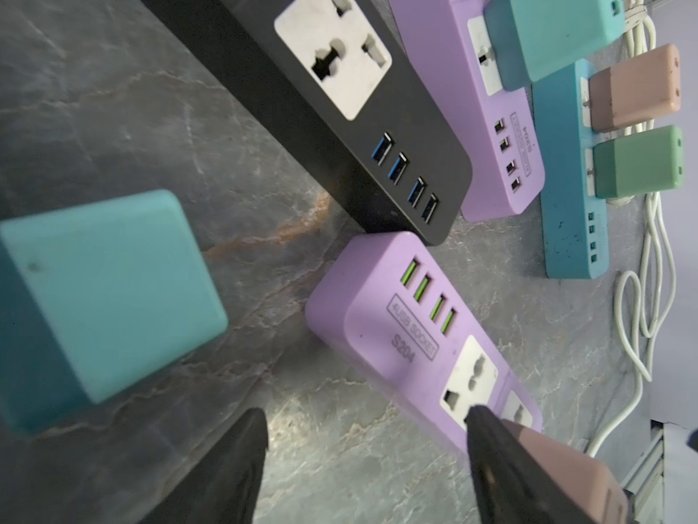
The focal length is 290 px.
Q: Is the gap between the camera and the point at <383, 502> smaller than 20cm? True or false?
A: true
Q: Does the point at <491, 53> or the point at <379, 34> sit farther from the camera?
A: the point at <491, 53>
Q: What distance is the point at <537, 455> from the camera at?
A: 13.0cm
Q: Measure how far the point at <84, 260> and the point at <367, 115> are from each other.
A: 8.9cm
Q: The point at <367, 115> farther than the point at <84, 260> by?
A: 3.7cm
